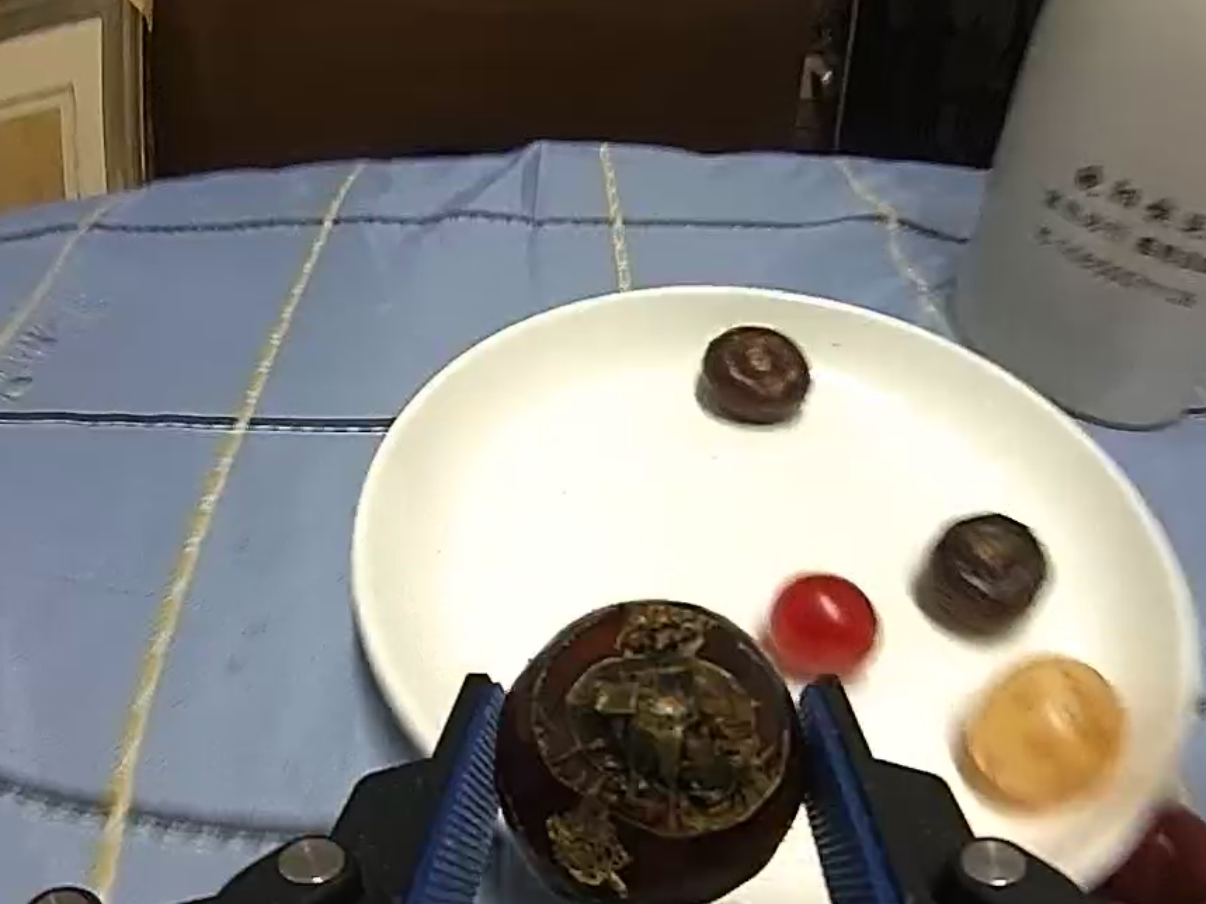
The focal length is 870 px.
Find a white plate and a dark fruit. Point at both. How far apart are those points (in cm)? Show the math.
White plate: at (522, 546), depth ≈ 26.8 cm
Dark fruit: at (649, 771), depth ≈ 9.9 cm
Difference in the image plane ≈ 4.2 cm
Depth difference = 26.8 − 9.9 = 16.9 cm
Straight-line distance = √(difference in the image plane² + depth difference²) = √(4.2² + 16.9²) = 17.4 cm
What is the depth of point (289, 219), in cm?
43.1
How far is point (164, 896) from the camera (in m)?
0.177
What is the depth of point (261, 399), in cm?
32.2
